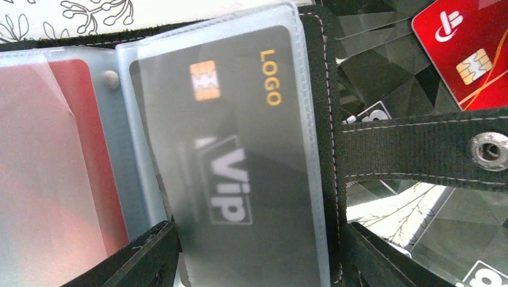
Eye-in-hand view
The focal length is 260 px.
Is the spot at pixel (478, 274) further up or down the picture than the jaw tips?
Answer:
down
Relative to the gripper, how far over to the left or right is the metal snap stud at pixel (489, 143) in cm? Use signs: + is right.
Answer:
6.0
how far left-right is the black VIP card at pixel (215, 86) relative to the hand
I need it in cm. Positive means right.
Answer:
-1.4
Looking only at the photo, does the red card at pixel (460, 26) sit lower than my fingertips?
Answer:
no
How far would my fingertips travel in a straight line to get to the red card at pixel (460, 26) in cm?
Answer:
10.2
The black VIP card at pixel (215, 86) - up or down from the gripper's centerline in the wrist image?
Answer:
up
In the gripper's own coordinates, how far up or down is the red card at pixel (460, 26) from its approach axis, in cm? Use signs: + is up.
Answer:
7.0
